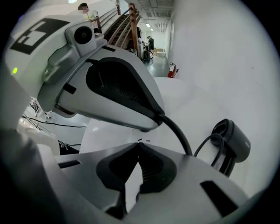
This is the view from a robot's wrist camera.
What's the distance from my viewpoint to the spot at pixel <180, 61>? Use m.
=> About 0.978 meters.
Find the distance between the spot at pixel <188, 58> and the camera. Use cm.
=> About 65.7 centimeters.
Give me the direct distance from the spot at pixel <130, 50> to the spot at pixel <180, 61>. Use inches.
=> About 54.1 inches.
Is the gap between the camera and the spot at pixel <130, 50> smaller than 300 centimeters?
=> Yes.
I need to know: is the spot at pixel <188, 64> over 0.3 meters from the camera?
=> Yes.
